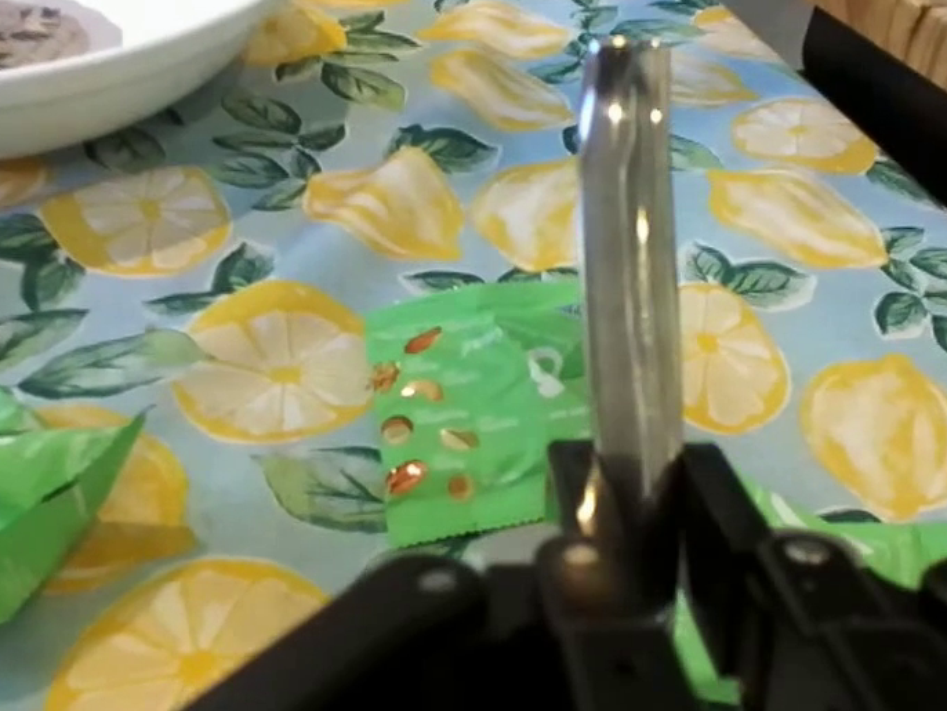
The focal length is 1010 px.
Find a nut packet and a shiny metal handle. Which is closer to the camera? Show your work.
Nut packet: at (475, 347), depth ≈ 34.4 cm
Shiny metal handle: at (623, 115), depth ≈ 16.0 cm
Comparison: 16.0 < 34.4
Answer: shiny metal handle
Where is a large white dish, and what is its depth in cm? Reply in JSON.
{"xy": [76, 2], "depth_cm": 55.1}
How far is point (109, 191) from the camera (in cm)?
42.0
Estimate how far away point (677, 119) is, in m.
0.524
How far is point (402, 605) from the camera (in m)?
0.115
